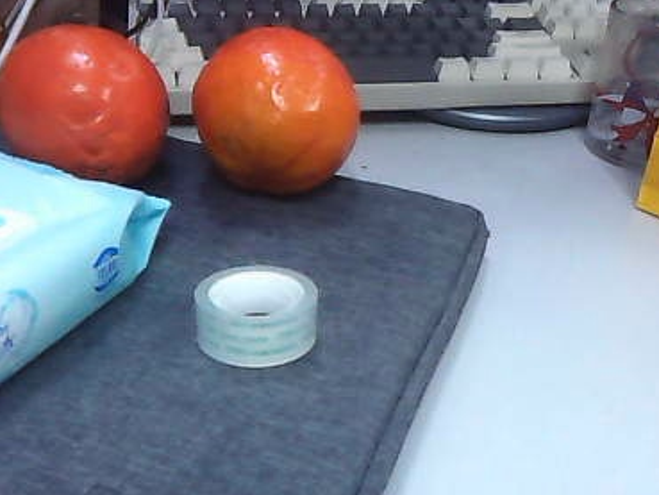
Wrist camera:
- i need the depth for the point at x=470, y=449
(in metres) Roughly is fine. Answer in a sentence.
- Along the camera's viewing axis, the point at x=470, y=449 is 0.30 meters out.
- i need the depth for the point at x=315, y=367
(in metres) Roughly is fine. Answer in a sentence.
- Along the camera's viewing axis, the point at x=315, y=367 is 0.30 meters out.
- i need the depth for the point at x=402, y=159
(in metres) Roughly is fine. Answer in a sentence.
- Along the camera's viewing axis, the point at x=402, y=159 is 0.51 meters out.
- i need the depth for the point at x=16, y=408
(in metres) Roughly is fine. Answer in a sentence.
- Along the camera's viewing axis, the point at x=16, y=408 is 0.28 meters out.
